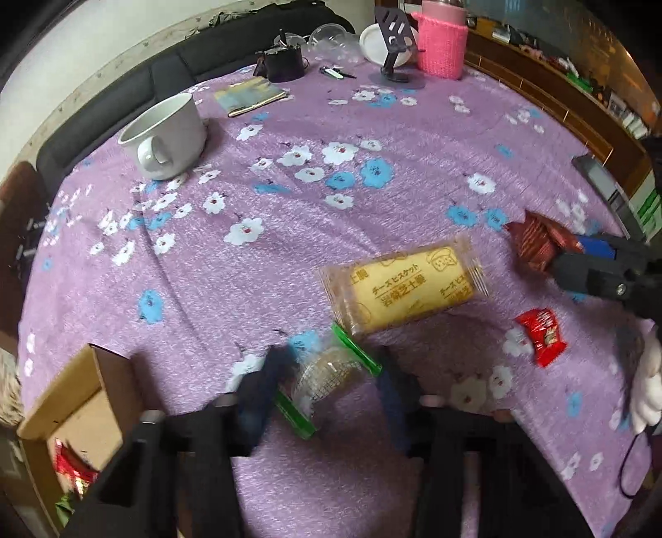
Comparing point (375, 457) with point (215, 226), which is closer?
point (375, 457)

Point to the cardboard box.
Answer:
(78, 397)

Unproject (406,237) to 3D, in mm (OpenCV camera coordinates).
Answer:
(49, -30, 151)

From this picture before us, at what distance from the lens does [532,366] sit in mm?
111

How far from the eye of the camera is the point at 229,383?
122 millimetres

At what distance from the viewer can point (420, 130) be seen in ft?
0.66

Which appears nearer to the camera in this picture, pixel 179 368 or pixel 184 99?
pixel 179 368

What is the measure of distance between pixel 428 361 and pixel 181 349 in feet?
0.46

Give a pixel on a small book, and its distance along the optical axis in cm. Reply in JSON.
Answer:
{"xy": [250, 97], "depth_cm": 25.4}

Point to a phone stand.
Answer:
[394, 49]

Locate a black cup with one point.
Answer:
[284, 62]

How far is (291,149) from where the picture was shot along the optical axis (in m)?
0.19

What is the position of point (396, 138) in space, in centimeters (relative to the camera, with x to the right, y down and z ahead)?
(6.2, -13.2, 19.5)

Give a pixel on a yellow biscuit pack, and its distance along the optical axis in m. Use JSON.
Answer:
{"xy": [403, 285], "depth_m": 0.128}

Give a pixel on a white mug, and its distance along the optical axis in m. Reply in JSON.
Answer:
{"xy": [165, 137], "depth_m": 0.156}

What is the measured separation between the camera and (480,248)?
0.479 ft

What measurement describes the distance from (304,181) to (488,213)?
141mm

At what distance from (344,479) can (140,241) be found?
0.22 m

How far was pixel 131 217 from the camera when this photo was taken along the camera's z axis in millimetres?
181

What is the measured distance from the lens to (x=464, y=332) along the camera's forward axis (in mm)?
125

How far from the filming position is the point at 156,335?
0.13 meters

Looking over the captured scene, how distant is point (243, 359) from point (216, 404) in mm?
53

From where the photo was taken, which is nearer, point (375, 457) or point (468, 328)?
point (375, 457)
